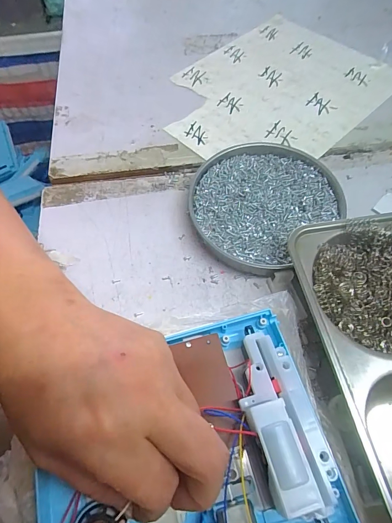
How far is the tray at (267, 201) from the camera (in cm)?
31.1
